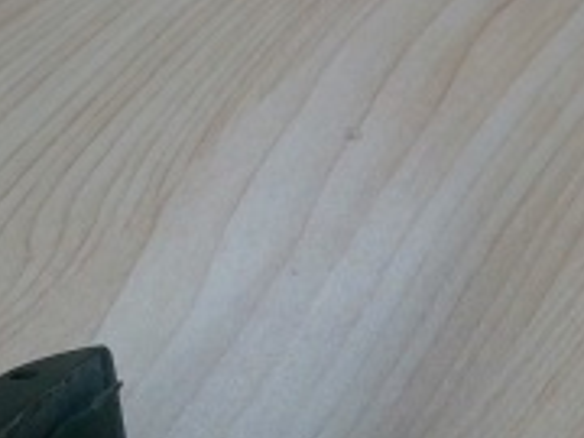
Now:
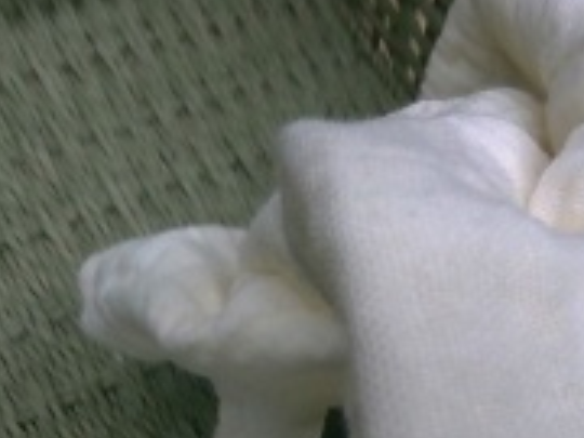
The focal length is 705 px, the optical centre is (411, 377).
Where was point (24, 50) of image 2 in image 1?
out of view
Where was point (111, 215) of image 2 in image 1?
out of view
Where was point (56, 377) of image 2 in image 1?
out of view
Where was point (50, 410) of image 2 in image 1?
out of view
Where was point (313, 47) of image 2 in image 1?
out of view
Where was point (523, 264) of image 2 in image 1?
out of view
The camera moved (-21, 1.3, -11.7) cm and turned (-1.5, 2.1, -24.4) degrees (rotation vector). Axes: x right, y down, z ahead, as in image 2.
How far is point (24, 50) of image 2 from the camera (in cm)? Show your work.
Match in image 1: out of view, so can't triangulate
Depth: about 21.4 cm
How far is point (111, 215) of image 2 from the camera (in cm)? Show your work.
Match in image 1: out of view, so can't triangulate
Depth: about 20.2 cm
